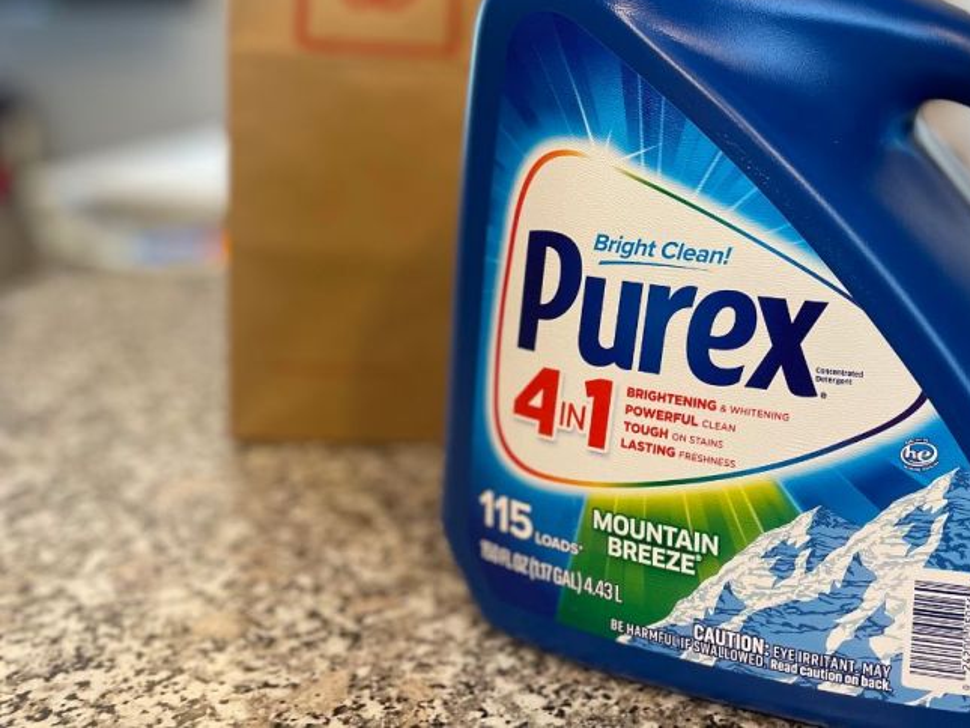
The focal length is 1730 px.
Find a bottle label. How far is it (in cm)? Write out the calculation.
Pixel: (710, 418)
Endpoints: (506, 69), (933, 707)
Span in pixels = sqrt((933 - 506)^2 + (707 - 69)^2) = 768 px
Actual span: about 22.7 cm
Depth = focal length * actual span / span in pixels = 1730 * 22.7 / 768 = 51.1 cm
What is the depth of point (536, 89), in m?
0.53
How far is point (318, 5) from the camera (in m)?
0.69
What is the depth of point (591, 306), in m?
0.52
